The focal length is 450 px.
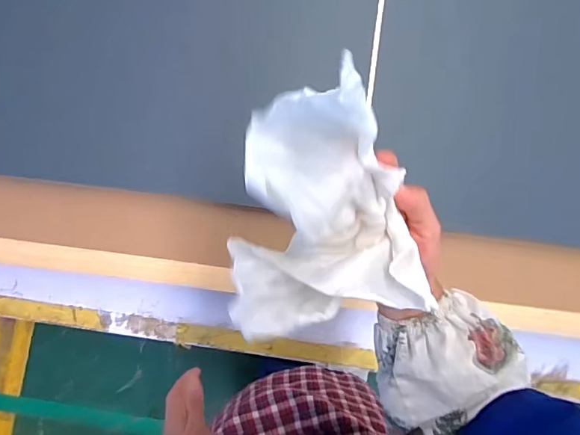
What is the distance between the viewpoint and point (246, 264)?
0.314m

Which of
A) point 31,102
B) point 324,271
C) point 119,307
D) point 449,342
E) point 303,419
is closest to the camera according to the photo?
point 324,271

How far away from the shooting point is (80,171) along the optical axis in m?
1.325

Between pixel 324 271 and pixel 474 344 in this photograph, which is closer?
pixel 324 271

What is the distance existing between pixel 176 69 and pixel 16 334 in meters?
0.947

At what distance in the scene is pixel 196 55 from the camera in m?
1.514

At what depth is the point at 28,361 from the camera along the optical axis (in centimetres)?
126.7

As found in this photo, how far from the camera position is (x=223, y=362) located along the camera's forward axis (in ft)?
4.522

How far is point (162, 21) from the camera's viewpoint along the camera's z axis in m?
1.442

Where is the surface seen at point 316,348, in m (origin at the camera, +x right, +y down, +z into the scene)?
(0.066, 0.328, 1.123)

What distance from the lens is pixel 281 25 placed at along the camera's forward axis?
1.491m

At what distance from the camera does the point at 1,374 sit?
1259 mm

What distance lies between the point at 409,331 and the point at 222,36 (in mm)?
1425

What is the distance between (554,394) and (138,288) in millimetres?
1058

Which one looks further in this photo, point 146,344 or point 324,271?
point 146,344

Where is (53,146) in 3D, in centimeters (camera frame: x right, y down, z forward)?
(-69.1, -20.6, 128.3)

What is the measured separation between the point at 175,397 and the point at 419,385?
0.307 m

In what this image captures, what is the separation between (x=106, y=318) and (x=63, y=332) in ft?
0.920

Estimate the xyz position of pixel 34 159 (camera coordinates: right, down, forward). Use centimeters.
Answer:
(-73.7, -16.7, 126.2)

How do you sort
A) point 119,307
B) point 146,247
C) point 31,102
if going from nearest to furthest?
point 119,307 < point 31,102 < point 146,247

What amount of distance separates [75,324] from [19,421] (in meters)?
0.443

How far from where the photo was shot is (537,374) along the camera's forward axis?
1.138 metres
